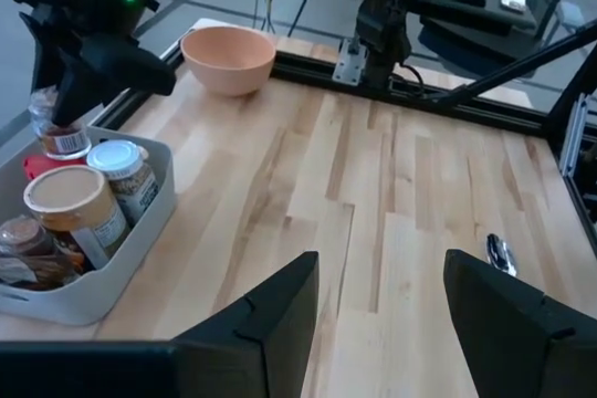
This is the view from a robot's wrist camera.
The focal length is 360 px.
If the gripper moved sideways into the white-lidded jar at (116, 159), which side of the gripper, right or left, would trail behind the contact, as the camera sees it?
right
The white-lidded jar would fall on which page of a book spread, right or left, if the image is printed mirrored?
right
